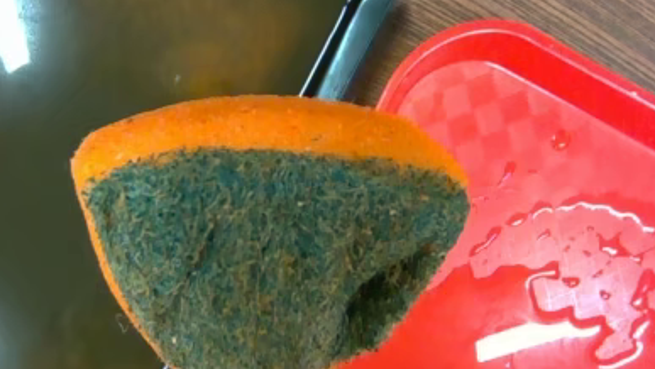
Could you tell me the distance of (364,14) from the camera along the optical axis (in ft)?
0.71

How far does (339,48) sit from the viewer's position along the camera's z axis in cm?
22.6

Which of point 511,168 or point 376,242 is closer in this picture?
point 376,242

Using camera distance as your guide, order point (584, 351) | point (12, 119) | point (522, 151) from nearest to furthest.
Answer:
point (12, 119) < point (522, 151) < point (584, 351)

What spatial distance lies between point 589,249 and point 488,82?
0.319ft

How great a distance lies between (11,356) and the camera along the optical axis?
0.719 feet

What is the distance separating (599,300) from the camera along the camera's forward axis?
0.28m

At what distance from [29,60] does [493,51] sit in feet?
0.62

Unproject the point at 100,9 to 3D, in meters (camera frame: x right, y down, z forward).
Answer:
(-0.089, -0.069, 0.209)

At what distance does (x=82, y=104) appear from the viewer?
0.697 ft

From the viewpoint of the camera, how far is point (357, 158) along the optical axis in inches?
3.05

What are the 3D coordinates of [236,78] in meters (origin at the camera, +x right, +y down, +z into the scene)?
(-0.038, -0.043, 0.225)

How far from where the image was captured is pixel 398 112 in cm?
24.4

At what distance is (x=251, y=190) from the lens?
74 mm

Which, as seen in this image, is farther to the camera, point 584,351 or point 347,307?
point 584,351

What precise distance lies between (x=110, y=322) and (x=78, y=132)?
0.271 ft

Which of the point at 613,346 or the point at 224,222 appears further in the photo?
the point at 613,346

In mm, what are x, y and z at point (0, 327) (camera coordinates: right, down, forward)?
(-140, 61, 217)

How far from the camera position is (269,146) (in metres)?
0.07

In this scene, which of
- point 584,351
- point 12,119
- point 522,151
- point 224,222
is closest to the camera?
point 224,222

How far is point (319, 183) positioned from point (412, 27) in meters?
0.18

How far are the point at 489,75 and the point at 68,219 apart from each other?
0.625 feet

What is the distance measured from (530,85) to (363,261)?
0.20m
